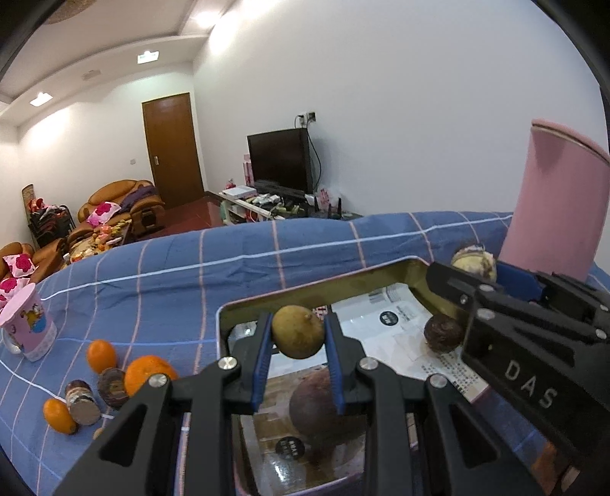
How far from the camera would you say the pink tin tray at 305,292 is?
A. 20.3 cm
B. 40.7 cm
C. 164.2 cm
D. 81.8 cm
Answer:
A. 20.3 cm
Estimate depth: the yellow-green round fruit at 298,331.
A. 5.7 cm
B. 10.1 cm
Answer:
B. 10.1 cm
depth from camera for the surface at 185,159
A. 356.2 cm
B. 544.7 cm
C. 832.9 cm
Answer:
A. 356.2 cm
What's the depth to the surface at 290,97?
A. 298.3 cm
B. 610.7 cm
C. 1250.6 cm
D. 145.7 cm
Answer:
D. 145.7 cm
